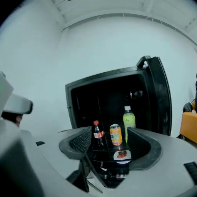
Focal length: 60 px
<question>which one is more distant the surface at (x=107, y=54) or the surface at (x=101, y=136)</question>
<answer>I think the surface at (x=107, y=54).</answer>
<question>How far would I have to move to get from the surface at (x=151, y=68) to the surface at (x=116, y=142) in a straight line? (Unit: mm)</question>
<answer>The distance is about 387 millimeters.</answer>
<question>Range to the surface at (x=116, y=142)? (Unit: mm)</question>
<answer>It's roughly 274 millimeters from the lens.</answer>
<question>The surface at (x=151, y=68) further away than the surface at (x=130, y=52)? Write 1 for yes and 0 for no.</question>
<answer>0</answer>
